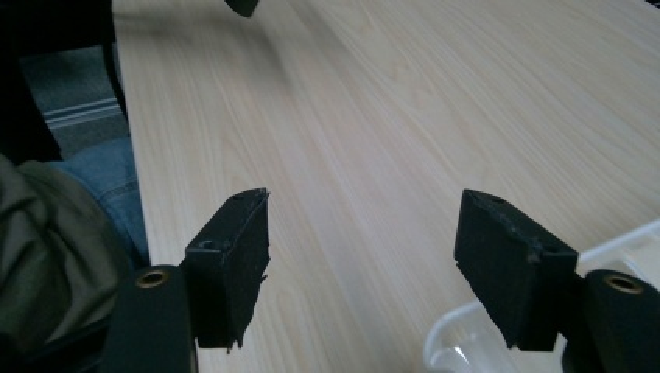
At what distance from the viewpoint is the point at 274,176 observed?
25.8 cm

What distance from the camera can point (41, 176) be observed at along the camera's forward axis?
34.7 cm

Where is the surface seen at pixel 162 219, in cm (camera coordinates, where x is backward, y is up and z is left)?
(-23.6, -2.4, 11.7)

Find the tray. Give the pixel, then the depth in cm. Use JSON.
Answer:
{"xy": [469, 333], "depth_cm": 19.3}

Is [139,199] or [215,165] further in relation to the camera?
[139,199]

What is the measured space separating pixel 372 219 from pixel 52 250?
26.6cm

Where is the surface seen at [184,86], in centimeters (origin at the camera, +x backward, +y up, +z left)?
(-30.9, 9.2, 13.3)

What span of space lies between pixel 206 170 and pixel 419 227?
0.17 metres

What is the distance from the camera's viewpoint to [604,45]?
1.176ft

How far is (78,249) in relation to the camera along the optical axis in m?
0.30

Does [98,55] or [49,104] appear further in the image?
[98,55]

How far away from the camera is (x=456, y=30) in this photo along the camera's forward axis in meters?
0.37

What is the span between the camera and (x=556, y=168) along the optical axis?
0.27m

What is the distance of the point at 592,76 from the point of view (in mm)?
331

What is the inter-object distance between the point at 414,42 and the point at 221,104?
209mm

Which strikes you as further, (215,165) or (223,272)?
(215,165)

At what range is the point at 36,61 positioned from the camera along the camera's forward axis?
48.49 inches

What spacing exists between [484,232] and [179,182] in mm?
226
